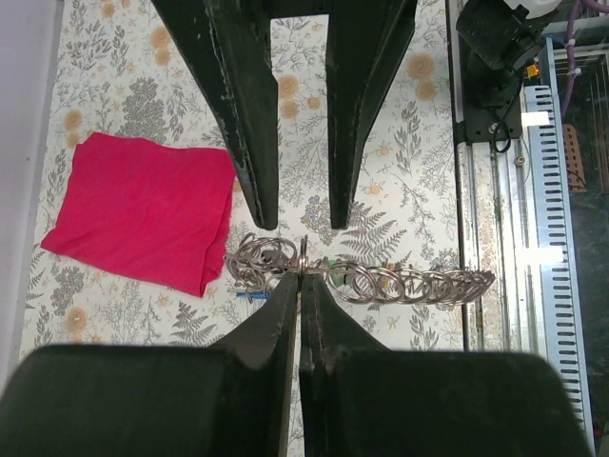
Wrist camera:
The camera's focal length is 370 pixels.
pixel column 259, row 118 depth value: 4.4 inches
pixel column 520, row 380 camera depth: 1.2 inches
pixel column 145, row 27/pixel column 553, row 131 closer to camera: pixel column 553, row 131
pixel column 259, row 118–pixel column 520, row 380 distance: 3.9 inches
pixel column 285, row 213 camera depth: 21.5 inches
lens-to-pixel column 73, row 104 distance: 26.5 inches
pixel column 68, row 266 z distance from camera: 24.4 inches
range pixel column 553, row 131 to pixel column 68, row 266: 30.1 inches
